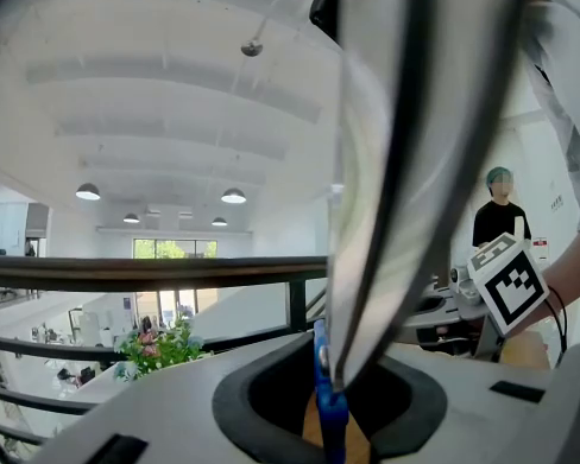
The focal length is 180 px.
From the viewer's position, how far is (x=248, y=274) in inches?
20.85

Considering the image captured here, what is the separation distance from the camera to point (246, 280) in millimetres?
524

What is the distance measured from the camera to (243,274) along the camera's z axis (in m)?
0.520

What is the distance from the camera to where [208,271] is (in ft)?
1.556

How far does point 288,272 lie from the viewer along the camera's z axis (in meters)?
0.590

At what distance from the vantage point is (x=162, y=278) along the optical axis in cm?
41.6
